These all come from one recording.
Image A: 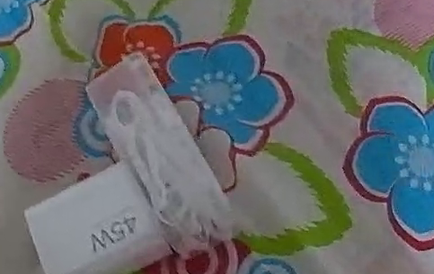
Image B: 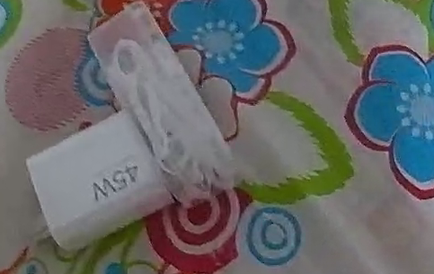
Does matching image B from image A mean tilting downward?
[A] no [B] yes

B

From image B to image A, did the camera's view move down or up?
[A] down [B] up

B

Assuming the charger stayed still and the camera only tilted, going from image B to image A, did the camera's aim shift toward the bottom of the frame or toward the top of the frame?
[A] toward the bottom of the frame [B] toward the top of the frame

B

